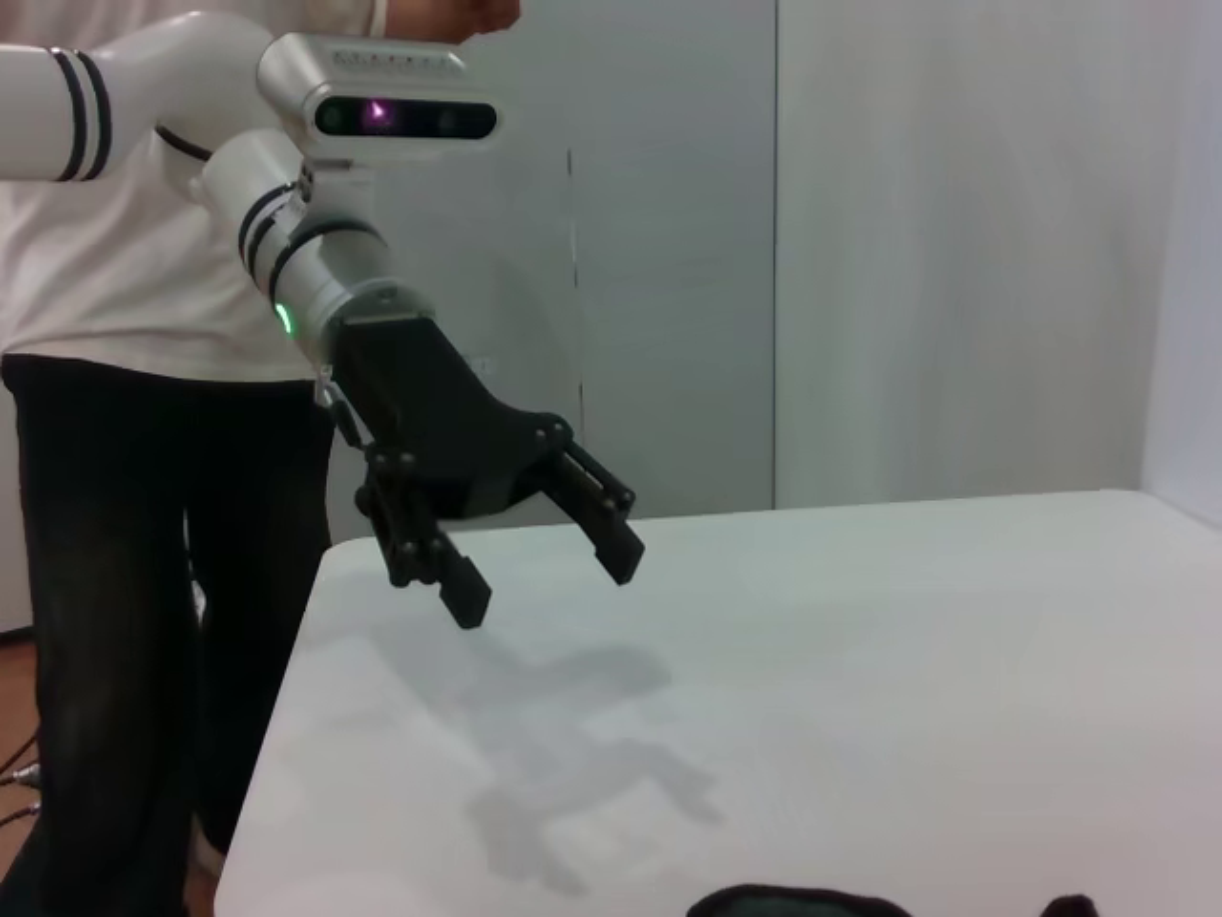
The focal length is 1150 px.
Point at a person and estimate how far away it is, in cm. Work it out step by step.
Location: (155, 480)
Edge pixels: (25, 526), (327, 526)
Apparent size = 327 − 25 = 302 px
Actual size ≈ 32.9 cm
Distance = focal length × actual size ÷ apparent size = 1150 × 32.9 ÷ 302 = 125.3 cm
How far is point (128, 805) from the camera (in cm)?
125.0
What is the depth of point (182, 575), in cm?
130.4
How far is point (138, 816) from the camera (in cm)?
125.6
